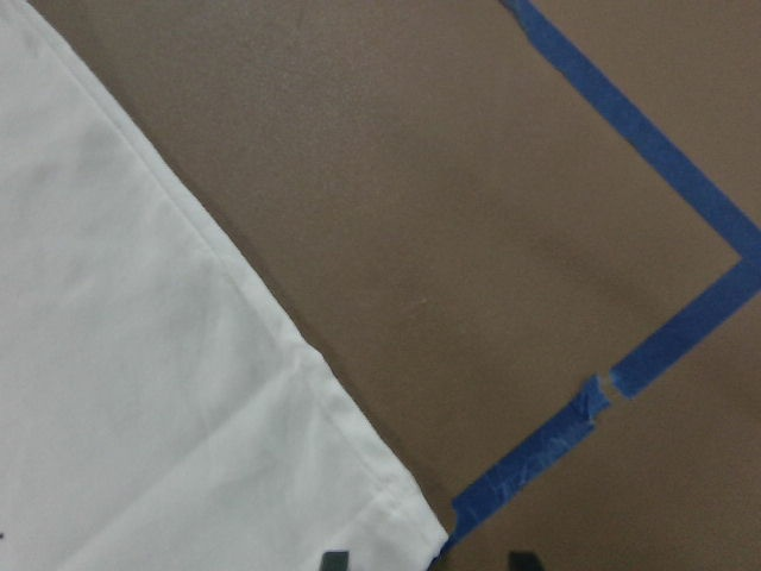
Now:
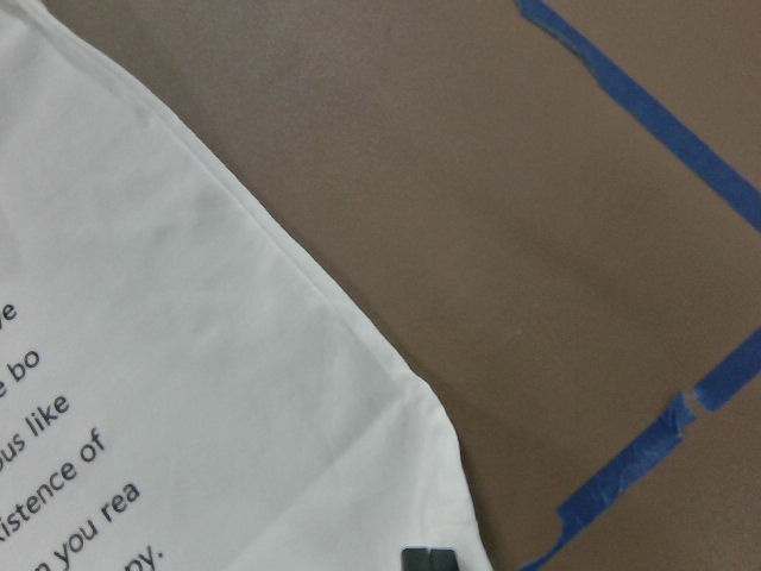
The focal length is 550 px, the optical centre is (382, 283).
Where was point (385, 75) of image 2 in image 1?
[303, 16]
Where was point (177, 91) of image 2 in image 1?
[76, 21]
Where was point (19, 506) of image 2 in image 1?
out of view
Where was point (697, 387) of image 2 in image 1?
[613, 370]
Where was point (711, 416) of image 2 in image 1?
[627, 403]
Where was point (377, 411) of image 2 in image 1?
[260, 380]
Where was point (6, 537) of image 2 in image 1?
out of view
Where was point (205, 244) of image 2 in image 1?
[87, 187]
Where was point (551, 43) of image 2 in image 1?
out of view
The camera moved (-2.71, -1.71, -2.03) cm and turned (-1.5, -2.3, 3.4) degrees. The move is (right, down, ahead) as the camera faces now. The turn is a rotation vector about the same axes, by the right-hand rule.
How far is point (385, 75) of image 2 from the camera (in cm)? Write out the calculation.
Same point in image 1: (303, 16)
Lens distortion: small
Corrected for the turn = (303, 16) rotated by (1.5, 2.3, -3.4) degrees = (308, 4)
Disparity in x = 308 - 385 = -77 px
Pixels from centre = 308 - 382 = -74 px
Depth = (focal length * move right - pixels from centre * move ahead) / disparity = (550 * (-2.71) - (-74) * (-2.03)) / (-77) = (-1490.5 - 150.22) / (-77) = -1640.72 / (-77) = 21.3 cm
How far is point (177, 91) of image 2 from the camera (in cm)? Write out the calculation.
Same point in image 1: (76, 21)
Lens distortion: small
Corrected for the turn = (76, 21) rotated by (1.5, 2.3, -3.4) degrees = (86, 27)
Disparity in x = 86 - 177 = -91 px
Pixels from centre = 86 - 382 = -296 px
Depth = (focal length * move right - pixels from centre * move ahead) / disparity = (550 * (-2.71) - (-296) * (-2.03)) / (-91) = (-1490.5 - 600.88) / (-91) = -2091.38 / (-91) = 23.0 cm
